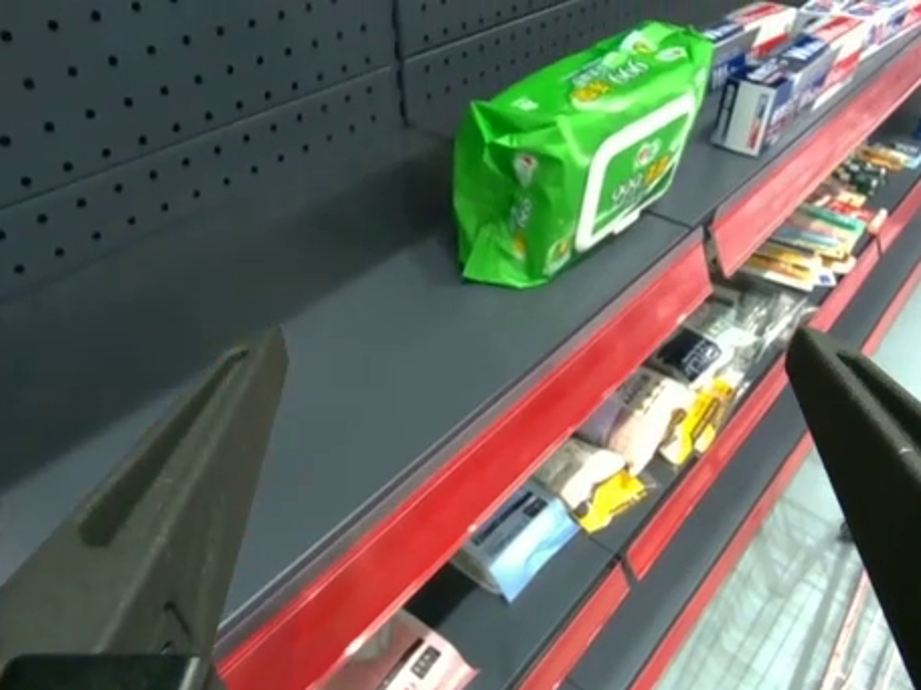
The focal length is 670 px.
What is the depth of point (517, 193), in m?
0.375
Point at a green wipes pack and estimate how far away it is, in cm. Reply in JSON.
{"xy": [569, 144], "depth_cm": 34.9}
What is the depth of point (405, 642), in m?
0.636
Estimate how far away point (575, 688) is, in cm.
102.4
